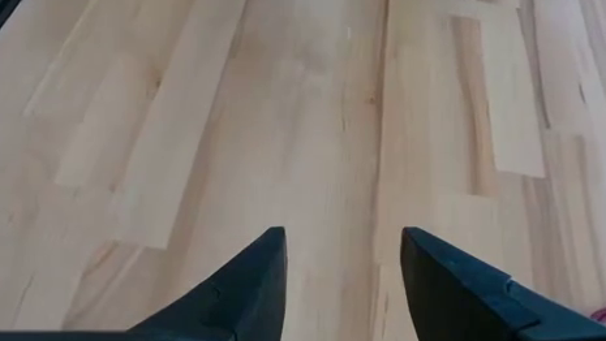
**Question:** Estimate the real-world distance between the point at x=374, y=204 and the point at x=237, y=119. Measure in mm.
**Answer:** 126 mm.

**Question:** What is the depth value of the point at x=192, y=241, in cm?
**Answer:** 28.2 cm.

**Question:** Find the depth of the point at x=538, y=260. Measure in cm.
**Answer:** 29.3 cm.

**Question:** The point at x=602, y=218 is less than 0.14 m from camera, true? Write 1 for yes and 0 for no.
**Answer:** 0

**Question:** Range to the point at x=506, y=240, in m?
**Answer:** 0.300 m.

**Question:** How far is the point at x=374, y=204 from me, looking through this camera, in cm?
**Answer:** 30.5 cm.

